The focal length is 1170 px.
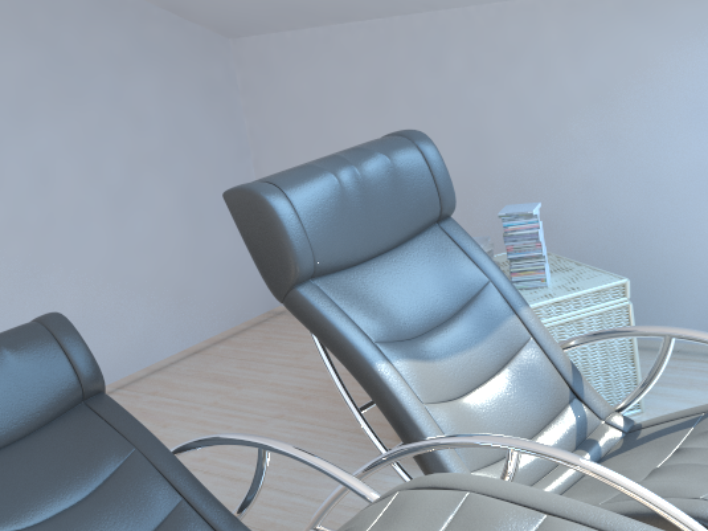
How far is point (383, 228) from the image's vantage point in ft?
10.8

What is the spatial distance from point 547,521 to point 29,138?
3.63 meters

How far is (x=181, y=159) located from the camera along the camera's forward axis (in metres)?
5.84

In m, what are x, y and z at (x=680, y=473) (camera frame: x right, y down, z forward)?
(0.75, 0.48, 2.75)

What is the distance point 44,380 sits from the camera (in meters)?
3.15

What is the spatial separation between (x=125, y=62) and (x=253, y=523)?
2529 mm

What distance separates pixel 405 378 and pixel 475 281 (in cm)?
50

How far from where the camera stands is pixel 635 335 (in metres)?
3.26

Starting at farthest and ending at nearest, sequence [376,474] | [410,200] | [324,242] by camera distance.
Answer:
[376,474]
[410,200]
[324,242]

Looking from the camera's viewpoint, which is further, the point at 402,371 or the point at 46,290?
the point at 46,290

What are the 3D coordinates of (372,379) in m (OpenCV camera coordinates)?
(0.05, 0.29, 2.97)

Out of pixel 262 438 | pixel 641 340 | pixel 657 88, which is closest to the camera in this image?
pixel 262 438

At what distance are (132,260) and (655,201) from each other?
2455mm

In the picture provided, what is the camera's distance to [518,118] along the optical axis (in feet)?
16.6

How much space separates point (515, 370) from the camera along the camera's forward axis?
129 inches

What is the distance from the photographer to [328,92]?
5706 mm

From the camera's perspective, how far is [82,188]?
5.40 m

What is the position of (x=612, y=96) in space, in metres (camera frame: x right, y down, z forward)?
(1.03, -0.68, 4.73)

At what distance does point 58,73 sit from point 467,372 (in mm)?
2894

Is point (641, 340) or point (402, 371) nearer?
point (402, 371)

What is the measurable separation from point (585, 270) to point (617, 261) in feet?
1.83

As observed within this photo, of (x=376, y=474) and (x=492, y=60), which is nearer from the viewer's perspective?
(x=376, y=474)

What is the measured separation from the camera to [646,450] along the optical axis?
10.0 feet
